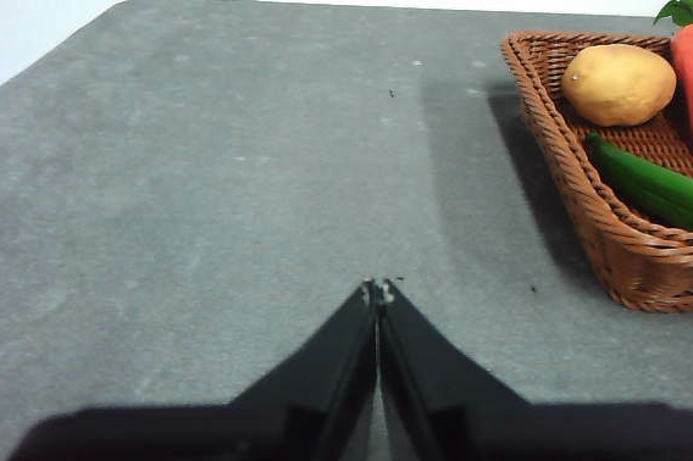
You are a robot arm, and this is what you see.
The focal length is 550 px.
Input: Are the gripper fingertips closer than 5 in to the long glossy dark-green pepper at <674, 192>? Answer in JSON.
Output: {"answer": false}
